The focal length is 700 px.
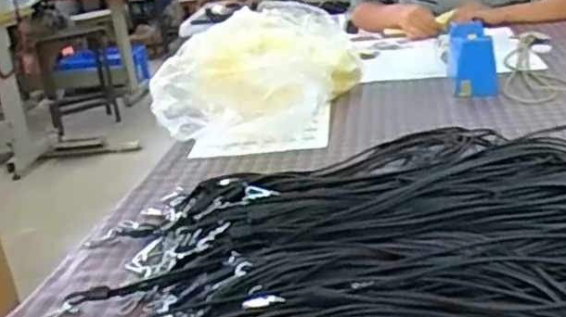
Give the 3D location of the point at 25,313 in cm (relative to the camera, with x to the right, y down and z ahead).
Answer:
(-25.2, 15.2, 68.2)

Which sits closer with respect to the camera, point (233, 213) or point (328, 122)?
point (233, 213)

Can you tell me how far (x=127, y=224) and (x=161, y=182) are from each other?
0.156 m

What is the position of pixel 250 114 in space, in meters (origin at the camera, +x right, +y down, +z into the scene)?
(-0.050, -0.069, 1.096)

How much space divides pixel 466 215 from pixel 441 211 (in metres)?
0.025

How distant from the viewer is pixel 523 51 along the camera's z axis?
141.9 centimetres

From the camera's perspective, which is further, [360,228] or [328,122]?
[328,122]

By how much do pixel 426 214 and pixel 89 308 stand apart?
0.348 meters

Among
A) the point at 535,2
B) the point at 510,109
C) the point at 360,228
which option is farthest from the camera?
the point at 535,2

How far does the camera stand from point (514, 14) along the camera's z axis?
1.715 m

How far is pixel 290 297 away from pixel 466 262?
15.4cm

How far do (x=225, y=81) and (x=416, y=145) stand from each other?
305 millimetres

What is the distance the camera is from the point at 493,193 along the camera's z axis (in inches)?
28.41

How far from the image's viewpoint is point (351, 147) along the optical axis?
103.1cm

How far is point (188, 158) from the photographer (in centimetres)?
106.3

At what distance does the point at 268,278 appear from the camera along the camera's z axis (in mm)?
592

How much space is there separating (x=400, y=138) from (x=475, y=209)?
0.329 meters

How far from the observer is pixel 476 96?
1168 mm

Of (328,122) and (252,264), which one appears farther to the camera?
(328,122)

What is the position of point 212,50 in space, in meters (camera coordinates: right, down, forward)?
(-0.110, -0.168, 1.083)

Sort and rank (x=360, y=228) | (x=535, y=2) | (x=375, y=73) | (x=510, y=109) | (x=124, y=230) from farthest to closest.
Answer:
(x=535, y=2), (x=375, y=73), (x=510, y=109), (x=124, y=230), (x=360, y=228)

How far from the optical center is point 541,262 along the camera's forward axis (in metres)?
0.584

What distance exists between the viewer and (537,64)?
133.8 centimetres
